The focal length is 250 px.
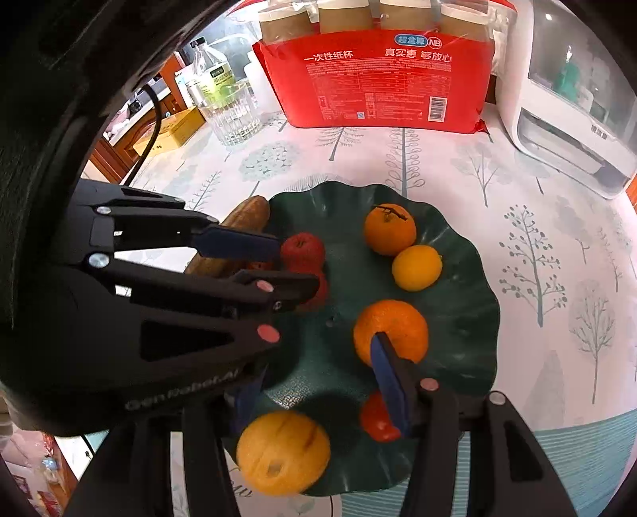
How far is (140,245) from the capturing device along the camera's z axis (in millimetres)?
96

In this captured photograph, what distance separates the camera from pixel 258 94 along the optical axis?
1.059 ft

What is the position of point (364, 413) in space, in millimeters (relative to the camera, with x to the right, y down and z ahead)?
(27, 85, 128)

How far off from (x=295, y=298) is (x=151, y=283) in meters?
0.065

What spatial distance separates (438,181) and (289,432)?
25.4 cm

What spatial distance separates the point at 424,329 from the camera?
0.425 feet

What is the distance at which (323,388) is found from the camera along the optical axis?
0.155m

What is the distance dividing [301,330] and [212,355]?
0.418 ft

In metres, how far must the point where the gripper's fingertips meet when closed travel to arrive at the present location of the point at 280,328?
0.060

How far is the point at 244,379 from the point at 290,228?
0.166 meters

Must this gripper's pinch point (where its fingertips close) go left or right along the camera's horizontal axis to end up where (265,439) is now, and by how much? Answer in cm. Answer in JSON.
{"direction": "left", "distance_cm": 2.7}

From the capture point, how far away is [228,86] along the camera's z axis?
13.69 inches

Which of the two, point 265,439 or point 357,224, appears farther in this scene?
point 357,224

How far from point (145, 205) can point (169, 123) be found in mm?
480

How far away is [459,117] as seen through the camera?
0.744 ft

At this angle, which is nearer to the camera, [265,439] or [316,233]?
[265,439]

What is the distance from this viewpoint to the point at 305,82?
227 mm

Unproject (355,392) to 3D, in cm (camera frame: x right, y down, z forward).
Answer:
(2.4, 8.1, 15.0)

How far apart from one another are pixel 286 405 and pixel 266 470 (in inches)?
2.80

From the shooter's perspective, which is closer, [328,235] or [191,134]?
[328,235]

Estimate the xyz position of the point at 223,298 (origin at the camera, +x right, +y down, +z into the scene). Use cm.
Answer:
(-3.0, 0.8, 7.2)

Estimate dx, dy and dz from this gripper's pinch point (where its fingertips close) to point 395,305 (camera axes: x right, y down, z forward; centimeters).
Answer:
(4.4, -1.8, 0.7)

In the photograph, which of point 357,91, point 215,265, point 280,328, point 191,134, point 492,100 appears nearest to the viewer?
point 215,265

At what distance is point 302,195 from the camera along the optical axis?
0.214 m

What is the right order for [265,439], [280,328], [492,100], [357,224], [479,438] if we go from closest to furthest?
[479,438] → [265,439] → [280,328] → [357,224] → [492,100]

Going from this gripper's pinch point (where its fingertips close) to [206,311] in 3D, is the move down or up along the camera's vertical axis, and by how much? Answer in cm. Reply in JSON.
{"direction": "up", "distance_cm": 2.4}

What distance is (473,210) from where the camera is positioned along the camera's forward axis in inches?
7.80
